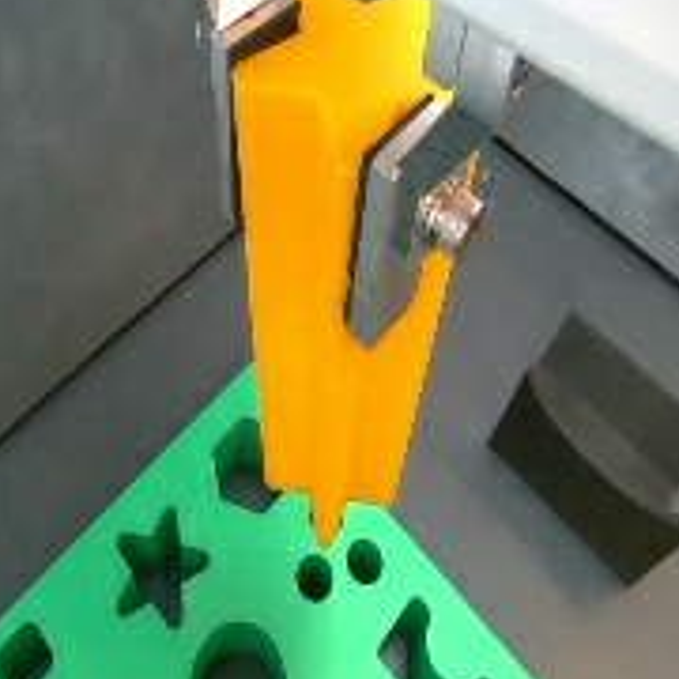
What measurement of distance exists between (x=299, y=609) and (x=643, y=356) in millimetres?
354

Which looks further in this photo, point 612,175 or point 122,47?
point 612,175

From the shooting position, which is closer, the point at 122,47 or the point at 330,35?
the point at 330,35

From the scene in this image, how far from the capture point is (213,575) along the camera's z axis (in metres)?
0.336

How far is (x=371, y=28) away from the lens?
0.146 m

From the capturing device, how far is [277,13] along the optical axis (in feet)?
0.451

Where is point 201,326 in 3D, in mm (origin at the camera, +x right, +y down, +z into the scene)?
(-112, -8, 474)

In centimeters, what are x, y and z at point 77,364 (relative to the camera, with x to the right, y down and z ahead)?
(-19.9, 1.4, 43.1)

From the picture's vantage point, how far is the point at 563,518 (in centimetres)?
44.1

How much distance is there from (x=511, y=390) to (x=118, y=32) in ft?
1.222

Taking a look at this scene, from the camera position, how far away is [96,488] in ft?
1.310

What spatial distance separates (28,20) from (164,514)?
0.278m

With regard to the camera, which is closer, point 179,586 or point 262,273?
point 262,273

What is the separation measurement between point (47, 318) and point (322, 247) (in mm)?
346

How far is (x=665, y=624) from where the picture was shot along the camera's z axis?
41.8 centimetres

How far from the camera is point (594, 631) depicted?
0.408 m

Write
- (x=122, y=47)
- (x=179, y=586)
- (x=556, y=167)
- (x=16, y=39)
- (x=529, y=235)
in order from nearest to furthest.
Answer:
(x=179, y=586)
(x=16, y=39)
(x=122, y=47)
(x=529, y=235)
(x=556, y=167)

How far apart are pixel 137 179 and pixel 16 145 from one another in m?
0.090

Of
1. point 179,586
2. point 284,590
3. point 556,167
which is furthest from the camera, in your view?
point 556,167

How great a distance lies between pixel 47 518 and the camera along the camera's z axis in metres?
0.384

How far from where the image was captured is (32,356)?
409 millimetres

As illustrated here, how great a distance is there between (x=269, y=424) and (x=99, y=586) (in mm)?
187

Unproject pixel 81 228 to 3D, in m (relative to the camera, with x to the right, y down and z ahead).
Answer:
(-0.194, -0.063, 0.428)
